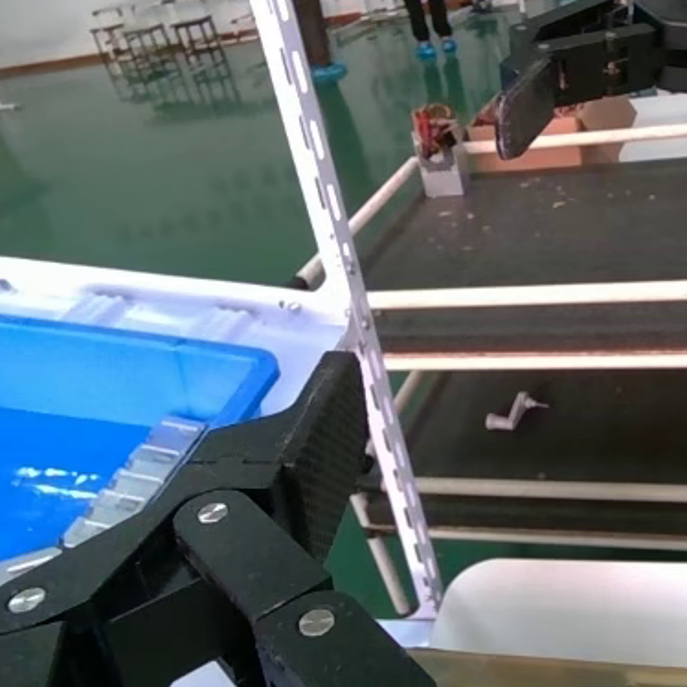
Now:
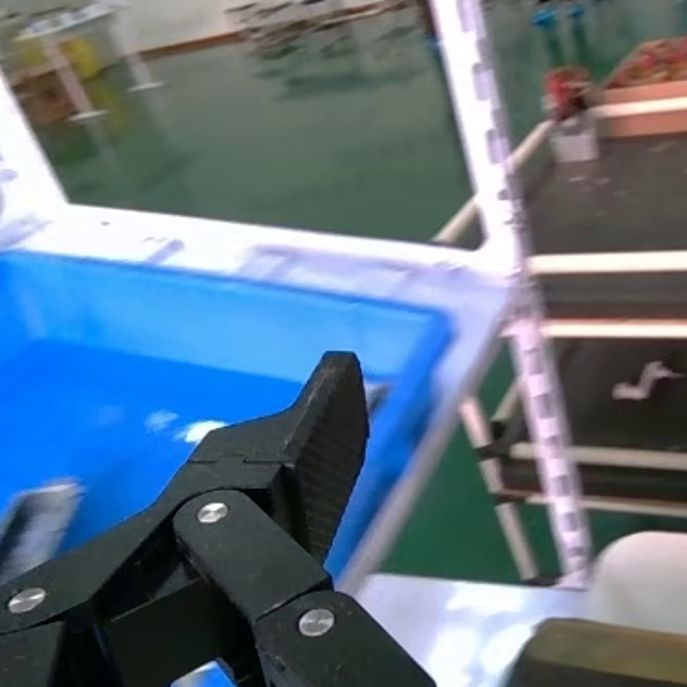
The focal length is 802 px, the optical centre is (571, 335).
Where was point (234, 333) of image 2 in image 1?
[54, 377]
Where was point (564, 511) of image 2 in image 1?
[412, 543]
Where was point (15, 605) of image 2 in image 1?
on the gripper
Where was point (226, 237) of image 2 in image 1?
[56, 278]
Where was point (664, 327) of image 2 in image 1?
[523, 359]
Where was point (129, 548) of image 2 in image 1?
on the gripper
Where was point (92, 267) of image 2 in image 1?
out of view
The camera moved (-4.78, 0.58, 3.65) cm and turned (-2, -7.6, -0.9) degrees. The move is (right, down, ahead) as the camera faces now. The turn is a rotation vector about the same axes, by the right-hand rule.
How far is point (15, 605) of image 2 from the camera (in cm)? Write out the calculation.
In image 1: it moves with the camera, so can't triangulate
Depth by eye ≈ 9.1 cm
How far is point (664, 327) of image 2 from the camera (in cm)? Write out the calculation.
In image 1: (523, 359)
Lens distortion: small
Without the rotation = (523, 359) rotated by (2, 7.6, 0.9) degrees = (629, 331)
Parallax in x = 629 - 664 = -35 px
Pixels from centre = 629 - 571 = 58 px
Depth = (focal length × move right - pixels from centre × move ahead) / parallax = (802 × (-4.78) - 58 × 3.65) / (-35) = (-3833.56 - 211.7) / (-35) = -4045.26 / (-35) = 115.6 cm
